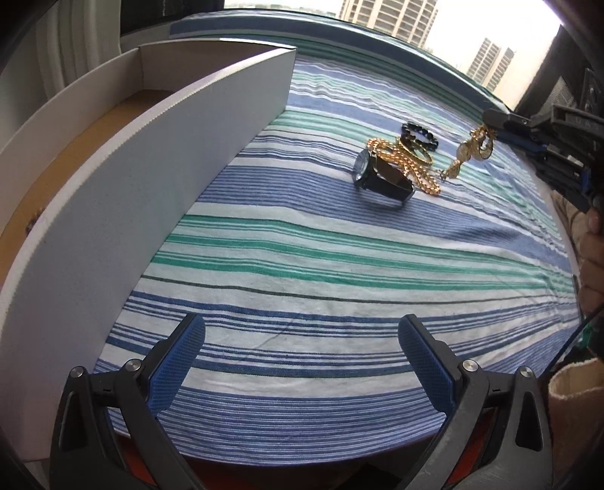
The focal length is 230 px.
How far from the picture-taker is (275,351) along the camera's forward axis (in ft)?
0.49

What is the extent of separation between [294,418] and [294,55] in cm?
37.4

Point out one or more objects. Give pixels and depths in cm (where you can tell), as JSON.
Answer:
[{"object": "chain", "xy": [468, 151]}, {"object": "white box", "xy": [151, 158], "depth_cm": 11.7}, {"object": "dark watch", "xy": [381, 181], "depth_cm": 22.2}, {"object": "striped cloth", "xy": [302, 264], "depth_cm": 18.6}]

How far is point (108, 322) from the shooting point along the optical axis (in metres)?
0.12

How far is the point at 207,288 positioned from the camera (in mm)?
162

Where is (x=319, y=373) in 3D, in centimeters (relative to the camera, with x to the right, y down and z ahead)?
(1.4, 8.7, 14.7)

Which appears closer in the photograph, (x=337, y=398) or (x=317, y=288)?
(x=337, y=398)

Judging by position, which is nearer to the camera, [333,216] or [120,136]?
[120,136]

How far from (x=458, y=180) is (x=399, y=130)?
0.13m

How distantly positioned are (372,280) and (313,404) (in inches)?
4.35

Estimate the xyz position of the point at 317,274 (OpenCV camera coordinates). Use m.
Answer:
(0.014, 0.020, 0.184)

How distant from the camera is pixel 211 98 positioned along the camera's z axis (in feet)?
0.46

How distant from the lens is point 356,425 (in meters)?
0.13

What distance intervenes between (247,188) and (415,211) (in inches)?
7.27

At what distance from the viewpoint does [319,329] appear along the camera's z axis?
0.16 m

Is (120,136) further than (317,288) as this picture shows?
No

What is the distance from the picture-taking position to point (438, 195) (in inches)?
10.58

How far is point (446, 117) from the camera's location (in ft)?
1.50
